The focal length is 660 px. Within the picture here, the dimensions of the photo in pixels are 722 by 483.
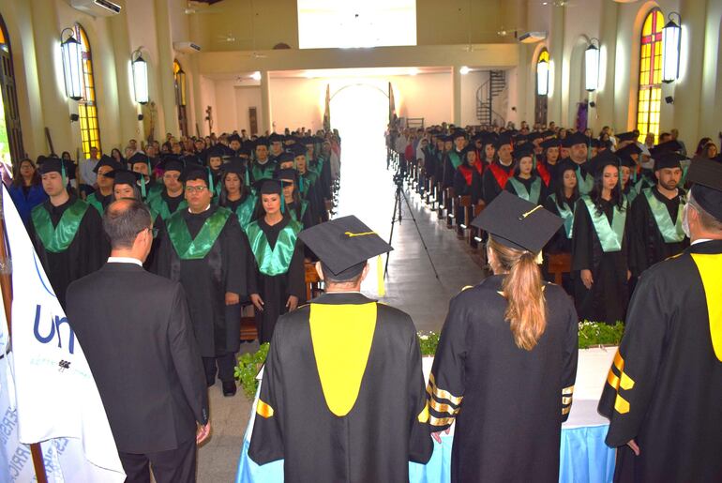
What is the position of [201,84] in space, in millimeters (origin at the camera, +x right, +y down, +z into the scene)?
(-6270, -6142, 25953)

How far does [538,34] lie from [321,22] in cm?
1513

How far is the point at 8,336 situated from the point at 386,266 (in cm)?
696

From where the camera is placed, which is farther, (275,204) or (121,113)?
(121,113)

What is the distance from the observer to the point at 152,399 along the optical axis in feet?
9.97

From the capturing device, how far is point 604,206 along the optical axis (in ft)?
19.5

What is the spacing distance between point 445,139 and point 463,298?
12.1 m

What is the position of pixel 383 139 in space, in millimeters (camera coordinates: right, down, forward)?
(1277, -5922, 38344)

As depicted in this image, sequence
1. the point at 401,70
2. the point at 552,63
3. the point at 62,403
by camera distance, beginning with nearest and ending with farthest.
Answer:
the point at 62,403, the point at 552,63, the point at 401,70

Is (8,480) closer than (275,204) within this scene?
Yes

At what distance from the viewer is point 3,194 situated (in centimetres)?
244

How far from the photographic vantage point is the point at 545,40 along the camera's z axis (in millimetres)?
22781

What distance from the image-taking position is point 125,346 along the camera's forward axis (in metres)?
2.96

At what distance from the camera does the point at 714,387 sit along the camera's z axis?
2904 millimetres

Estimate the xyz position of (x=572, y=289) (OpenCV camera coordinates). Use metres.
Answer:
(2.34, 0.53, 7.33)

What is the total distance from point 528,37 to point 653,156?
1659 centimetres

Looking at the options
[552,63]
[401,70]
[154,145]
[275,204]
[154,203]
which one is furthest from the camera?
[401,70]

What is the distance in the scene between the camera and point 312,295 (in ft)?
24.1

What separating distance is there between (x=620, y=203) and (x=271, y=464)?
13.7ft

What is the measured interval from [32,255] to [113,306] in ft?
1.68

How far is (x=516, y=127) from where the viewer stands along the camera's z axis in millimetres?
26562

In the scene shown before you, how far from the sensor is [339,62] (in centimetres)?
2511

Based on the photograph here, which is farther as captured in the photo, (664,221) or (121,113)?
(121,113)
